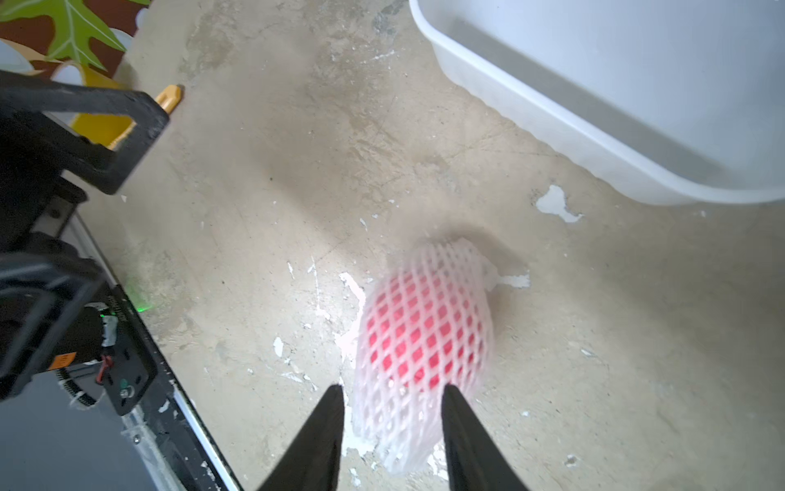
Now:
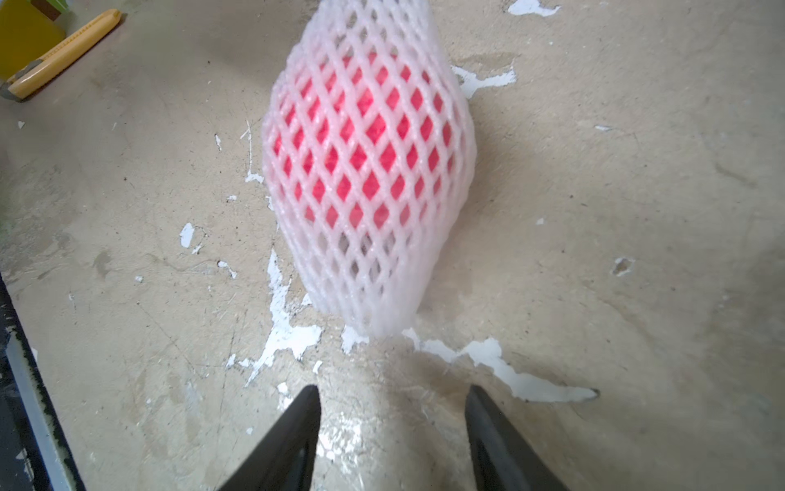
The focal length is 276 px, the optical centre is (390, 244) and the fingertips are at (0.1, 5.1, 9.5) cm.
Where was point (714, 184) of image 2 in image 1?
[651, 423]
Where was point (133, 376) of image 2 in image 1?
[260, 437]
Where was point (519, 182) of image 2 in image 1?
[516, 379]
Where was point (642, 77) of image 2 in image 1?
[630, 315]
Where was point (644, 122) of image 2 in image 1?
[619, 357]
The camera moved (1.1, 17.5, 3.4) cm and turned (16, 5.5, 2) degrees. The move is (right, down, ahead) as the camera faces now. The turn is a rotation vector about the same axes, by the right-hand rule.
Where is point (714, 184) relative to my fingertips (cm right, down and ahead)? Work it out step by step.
In image 1: (651, 423)
Lens distortion: small
With the camera's turn undone = (651, 423) rotated by (-16, -5.5, -2) degrees = (669, 522)
Parallax in y = 522 - 184 = 338 px
Pixels from centre = 522 - 244 = 278 px
Depth = (focal length * move down - pixels from centre * move ahead) / parallax = (276 * 17.5 - 278 * 3.4) / 338 = (4830 - 945.2) / 338 = 3884.8 / 338 = 11.5 cm
Right of the camera ≈ 13.5 cm
Down from the camera ≈ -2.3 cm
Offset = (right, down, depth) - fingertips = (13.5, -2.3, 11.5) - (0.1, 5.1, 9.5) = (13.4, -7.4, 2.0) cm
Between the fingers? no
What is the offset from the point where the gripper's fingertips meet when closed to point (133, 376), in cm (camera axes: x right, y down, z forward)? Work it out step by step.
In image 1: (260, 437)
Lens distortion: small, but non-square pixels can throw off triangulation
Depth by eye ≈ 16.7 cm
Right of the camera ≈ -15.6 cm
Down from the camera ≈ 7.5 cm
Offset = (right, down, depth) - fingertips = (-15.6, 7.5, 16.7) - (0.1, 5.1, 9.5) = (-15.7, 2.4, 7.2) cm
Between the fingers? no
